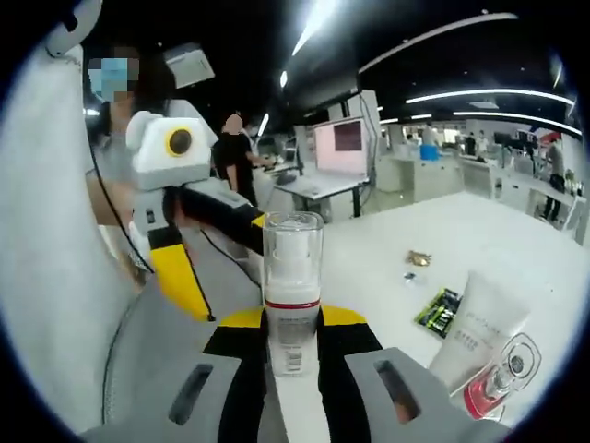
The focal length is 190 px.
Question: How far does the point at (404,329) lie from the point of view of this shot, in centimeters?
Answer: 23.7 cm.

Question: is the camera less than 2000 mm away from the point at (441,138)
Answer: No.

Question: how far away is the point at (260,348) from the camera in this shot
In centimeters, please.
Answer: Approximately 6.9 cm.

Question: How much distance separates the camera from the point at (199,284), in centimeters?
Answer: Around 9.1 cm.

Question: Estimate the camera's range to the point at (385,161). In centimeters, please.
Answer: Estimated at 344.7 cm.

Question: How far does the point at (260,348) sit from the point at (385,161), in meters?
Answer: Straight line: 4.068 m.

